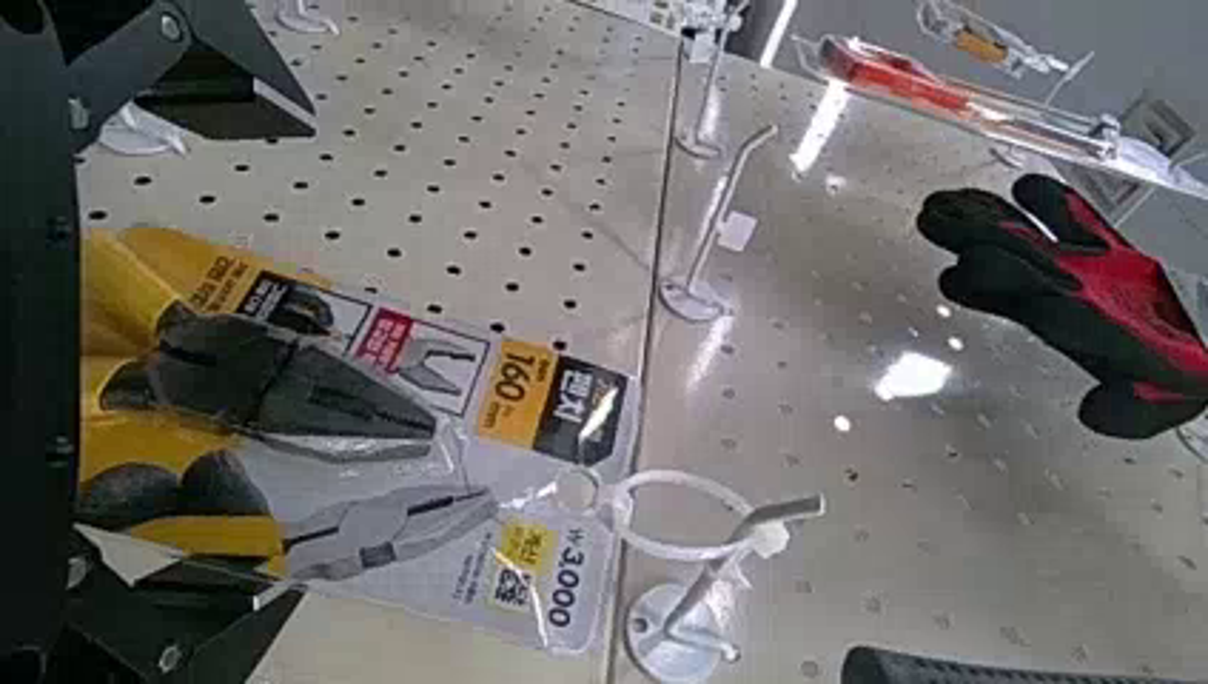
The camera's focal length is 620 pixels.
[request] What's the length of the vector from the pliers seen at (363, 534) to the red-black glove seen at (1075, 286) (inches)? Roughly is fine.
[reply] approximately 12 inches
